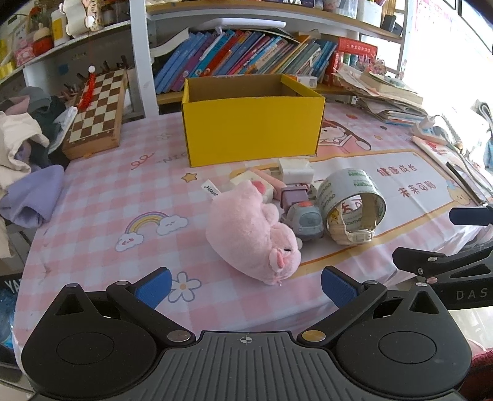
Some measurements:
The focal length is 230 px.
Claim one: the cardboard box at x=237, y=117 is longer than the pink plush toy. Claim two: the cardboard box at x=237, y=117 is shorter than the pink plush toy. Which one can be rejected, claim two or claim one?
(1) claim two (2) claim one
(1)
Which would you need a bigger bag to carry, the pink plush toy or the cardboard box at x=237, y=117?
(1) the pink plush toy (2) the cardboard box
(2)
Starting from the middle of the photo, should the arm slide left or right to touch the wooden chessboard at x=95, y=131?
(1) right (2) left
(2)
